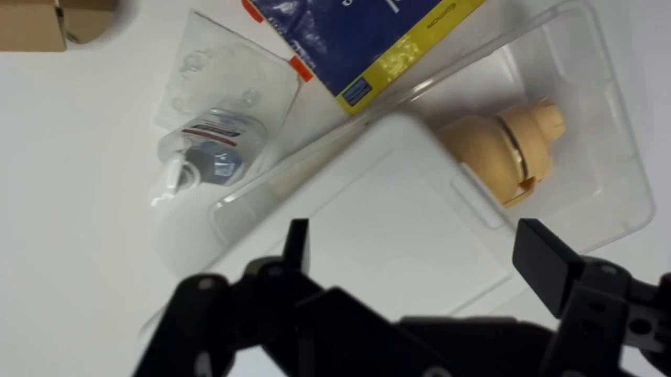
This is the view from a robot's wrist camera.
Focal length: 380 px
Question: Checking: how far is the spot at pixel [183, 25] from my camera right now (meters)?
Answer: I'd estimate 0.37 meters.

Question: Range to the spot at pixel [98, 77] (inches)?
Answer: I'd estimate 16 inches.

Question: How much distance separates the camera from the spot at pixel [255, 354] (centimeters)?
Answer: Around 37 centimeters.

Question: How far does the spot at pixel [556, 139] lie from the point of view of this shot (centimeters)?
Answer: I'd estimate 39 centimeters.

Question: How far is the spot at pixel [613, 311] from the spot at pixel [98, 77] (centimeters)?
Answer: That's roughly 46 centimeters.

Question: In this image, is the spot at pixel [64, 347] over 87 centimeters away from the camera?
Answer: no

